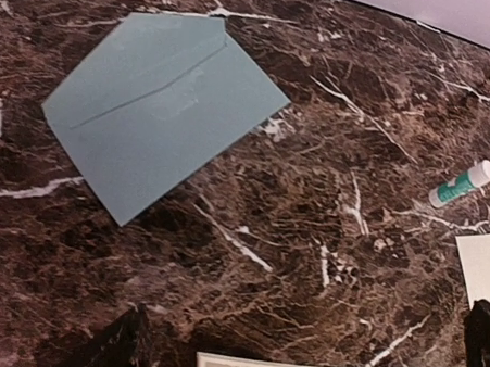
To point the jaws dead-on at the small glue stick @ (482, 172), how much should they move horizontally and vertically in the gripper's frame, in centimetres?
right 19 cm / down 10 cm
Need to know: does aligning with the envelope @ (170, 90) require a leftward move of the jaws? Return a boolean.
true
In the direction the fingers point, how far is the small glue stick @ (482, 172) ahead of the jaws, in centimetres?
around 26 cm
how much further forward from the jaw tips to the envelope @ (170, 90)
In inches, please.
around 10 in
